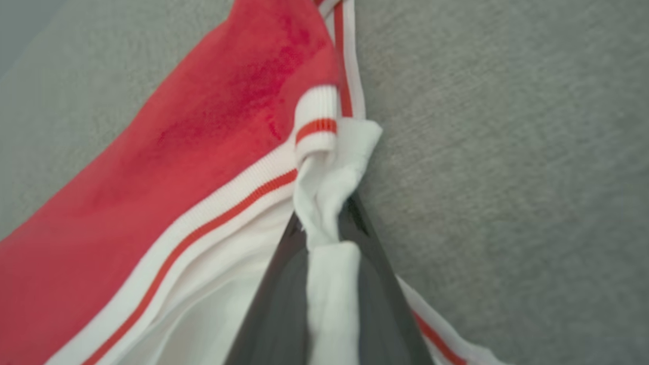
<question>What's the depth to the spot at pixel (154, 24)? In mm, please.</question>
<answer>136 mm</answer>
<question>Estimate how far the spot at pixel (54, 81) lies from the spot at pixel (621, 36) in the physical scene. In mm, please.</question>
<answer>264 mm</answer>
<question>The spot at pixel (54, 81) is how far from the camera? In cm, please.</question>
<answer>16.8 cm</answer>
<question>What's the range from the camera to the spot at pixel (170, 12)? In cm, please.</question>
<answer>13.3 cm</answer>
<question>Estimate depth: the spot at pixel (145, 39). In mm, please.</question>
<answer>137 mm</answer>
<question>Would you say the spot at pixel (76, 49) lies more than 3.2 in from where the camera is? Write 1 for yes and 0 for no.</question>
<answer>1</answer>
